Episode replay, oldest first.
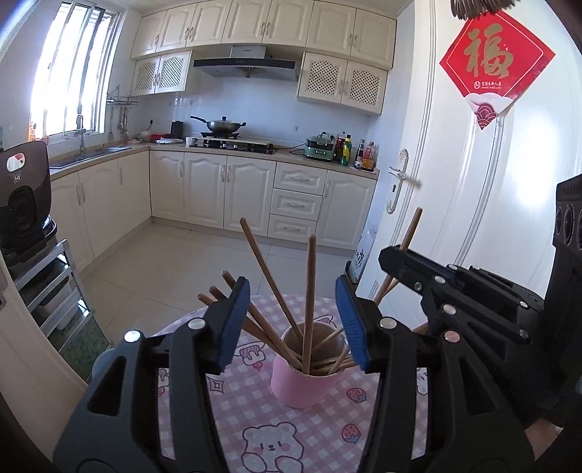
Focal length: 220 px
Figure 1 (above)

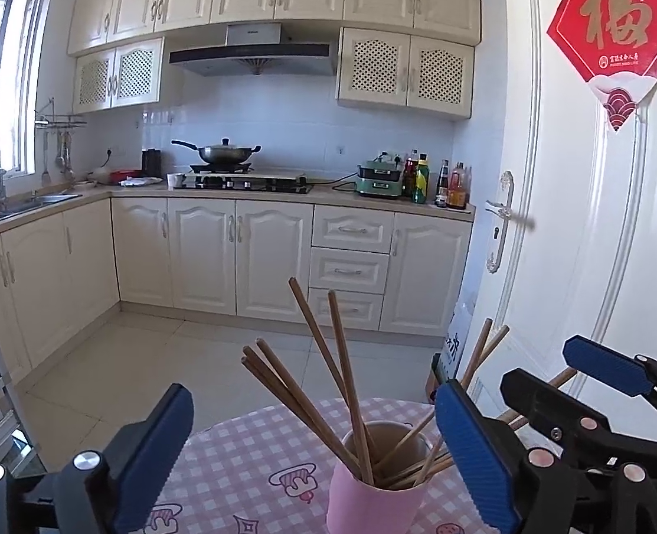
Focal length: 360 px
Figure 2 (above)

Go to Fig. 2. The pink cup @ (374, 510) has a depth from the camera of 0.2 m.
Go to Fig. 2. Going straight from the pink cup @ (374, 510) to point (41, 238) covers 1.7 m.
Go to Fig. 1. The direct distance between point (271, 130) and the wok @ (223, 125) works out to 0.5 m.
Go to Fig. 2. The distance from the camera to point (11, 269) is 1.1 m.
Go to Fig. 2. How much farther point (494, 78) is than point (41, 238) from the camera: 0.2 m.
